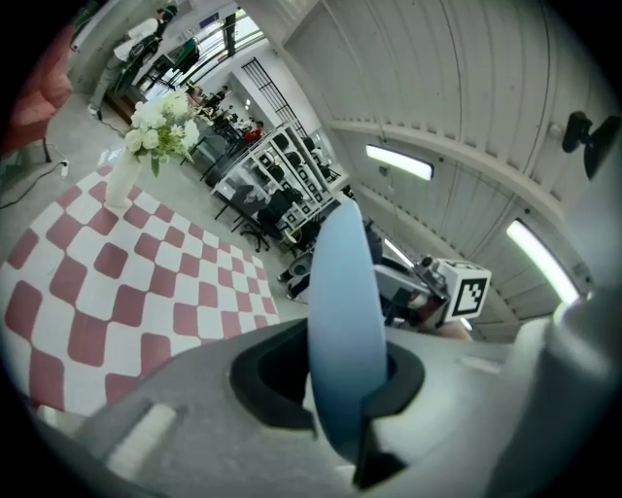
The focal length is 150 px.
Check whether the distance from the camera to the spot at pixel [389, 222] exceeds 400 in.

no

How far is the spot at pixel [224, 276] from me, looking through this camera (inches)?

It's about 18.8 in away.

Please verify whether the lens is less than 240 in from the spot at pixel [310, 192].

yes

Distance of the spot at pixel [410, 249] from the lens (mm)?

That's 4015 mm.

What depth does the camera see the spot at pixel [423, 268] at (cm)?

Around 20.5 cm.

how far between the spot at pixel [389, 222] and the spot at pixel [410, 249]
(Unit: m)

Somewhere around 1.066 m.

